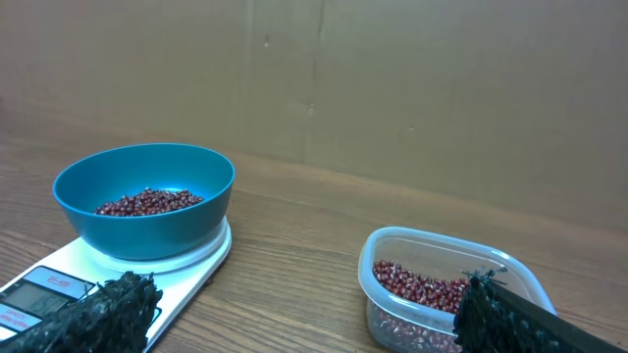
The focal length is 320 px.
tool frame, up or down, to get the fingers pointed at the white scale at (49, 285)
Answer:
Down.
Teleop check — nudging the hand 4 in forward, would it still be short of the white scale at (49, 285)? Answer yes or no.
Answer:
Yes.
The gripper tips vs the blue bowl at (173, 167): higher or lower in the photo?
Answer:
Lower.
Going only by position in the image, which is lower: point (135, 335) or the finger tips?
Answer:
Point (135, 335).
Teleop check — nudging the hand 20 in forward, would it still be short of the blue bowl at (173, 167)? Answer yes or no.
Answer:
No.
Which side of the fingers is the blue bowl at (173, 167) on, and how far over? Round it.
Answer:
Left: 18 cm.
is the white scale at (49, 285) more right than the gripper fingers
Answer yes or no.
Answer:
No.
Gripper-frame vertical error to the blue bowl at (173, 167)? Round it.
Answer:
Down: 9 cm.
